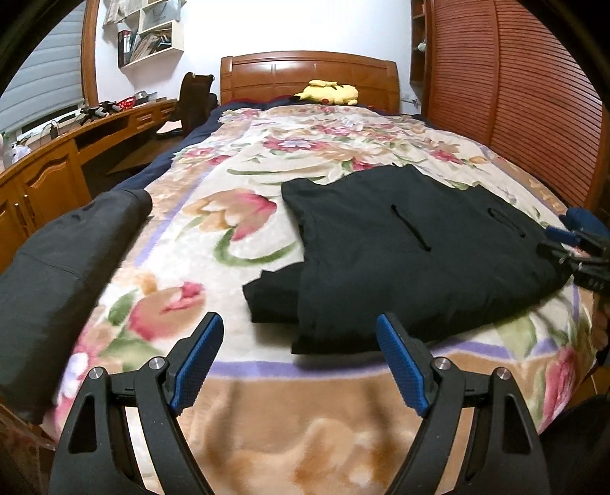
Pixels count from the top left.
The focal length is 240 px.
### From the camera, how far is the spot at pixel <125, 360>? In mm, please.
140mm

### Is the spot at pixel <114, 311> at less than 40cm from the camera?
yes

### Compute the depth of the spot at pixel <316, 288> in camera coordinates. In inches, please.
5.9in

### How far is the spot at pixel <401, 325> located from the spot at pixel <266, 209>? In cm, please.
27.8cm

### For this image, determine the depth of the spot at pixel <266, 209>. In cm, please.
33.8cm

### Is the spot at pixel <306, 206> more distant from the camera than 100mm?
yes

